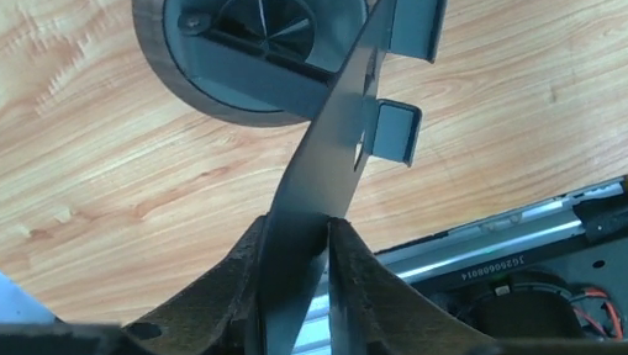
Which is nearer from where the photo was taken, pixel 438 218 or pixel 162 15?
pixel 162 15

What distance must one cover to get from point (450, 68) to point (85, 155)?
16.4 cm

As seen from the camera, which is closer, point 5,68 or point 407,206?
point 5,68

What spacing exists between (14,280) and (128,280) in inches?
2.56

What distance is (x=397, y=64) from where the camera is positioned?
213 mm

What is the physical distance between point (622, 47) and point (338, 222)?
15.1cm

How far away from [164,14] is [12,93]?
8.1 centimetres

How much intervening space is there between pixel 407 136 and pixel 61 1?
0.135m

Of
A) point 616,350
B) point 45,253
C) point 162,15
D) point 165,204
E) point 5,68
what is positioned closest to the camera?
point 616,350

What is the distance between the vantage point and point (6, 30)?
20.0cm

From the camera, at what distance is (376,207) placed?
265mm

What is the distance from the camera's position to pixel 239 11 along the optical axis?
18.4cm

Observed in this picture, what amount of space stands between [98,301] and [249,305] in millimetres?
257

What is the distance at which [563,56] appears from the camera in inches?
8.33

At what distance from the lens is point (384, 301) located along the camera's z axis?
88 millimetres

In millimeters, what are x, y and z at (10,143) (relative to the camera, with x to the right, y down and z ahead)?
(-136, -15, 235)

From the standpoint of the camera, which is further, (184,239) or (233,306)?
(184,239)

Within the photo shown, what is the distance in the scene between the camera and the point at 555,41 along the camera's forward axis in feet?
0.679

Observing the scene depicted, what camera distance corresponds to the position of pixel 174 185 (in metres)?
0.253

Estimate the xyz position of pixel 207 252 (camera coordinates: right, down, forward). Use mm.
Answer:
(-56, 39, 284)

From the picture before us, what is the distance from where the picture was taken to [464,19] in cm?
20.1

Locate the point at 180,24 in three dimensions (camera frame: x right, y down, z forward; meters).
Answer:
(-0.047, -0.054, 0.186)

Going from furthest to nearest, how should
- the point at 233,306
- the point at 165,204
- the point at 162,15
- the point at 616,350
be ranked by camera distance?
the point at 165,204 > the point at 162,15 > the point at 233,306 > the point at 616,350
